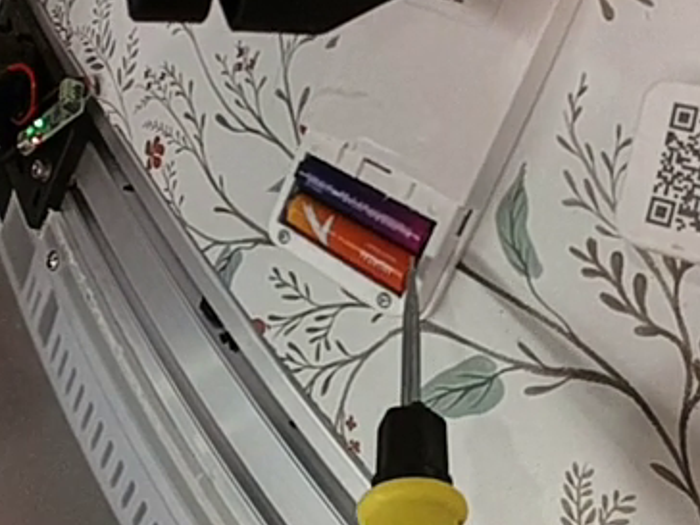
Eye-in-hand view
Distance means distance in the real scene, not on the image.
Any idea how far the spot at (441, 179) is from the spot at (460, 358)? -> 47 millimetres
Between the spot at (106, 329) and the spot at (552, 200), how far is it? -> 204 millimetres
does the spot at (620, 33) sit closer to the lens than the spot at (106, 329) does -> yes
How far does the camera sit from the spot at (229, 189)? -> 230 millimetres
